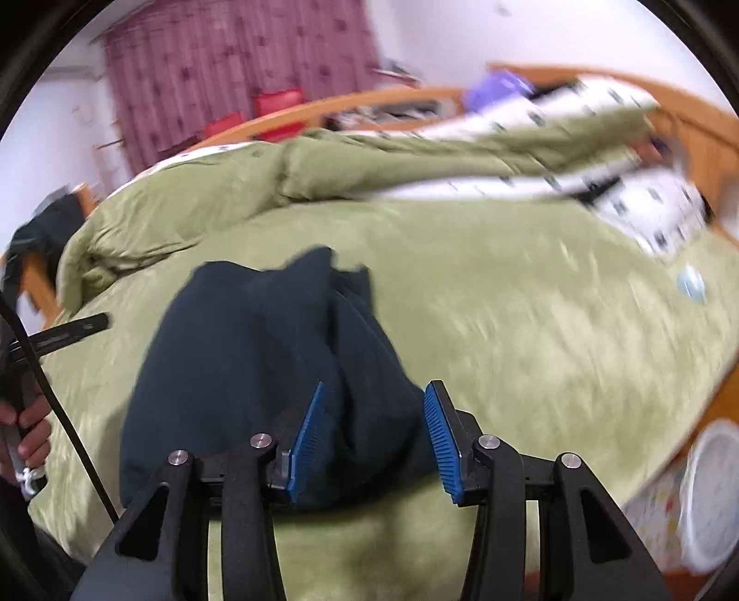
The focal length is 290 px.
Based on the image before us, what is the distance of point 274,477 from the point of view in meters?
0.064

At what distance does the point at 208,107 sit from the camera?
4.945 feet

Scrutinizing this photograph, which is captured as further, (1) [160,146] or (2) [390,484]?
(1) [160,146]

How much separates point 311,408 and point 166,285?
581mm

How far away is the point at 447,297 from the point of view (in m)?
0.313

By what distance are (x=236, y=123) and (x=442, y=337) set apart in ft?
7.374

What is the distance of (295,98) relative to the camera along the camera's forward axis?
159.2 centimetres

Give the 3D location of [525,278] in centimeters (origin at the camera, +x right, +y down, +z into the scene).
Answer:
(18.6, -4.5, 31.6)

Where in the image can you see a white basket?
(711, 499)

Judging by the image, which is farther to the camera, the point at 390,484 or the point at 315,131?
the point at 315,131

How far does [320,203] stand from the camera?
618 millimetres

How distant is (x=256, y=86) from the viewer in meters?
1.538

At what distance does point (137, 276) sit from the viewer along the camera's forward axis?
57.4 centimetres

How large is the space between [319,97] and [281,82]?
35.1 cm

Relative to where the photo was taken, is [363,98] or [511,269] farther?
[363,98]

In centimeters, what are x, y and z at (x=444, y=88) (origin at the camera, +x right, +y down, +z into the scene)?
(28.3, -93.3, 87.4)

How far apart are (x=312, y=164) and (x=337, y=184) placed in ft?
0.292

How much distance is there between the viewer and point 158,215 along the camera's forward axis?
582 mm
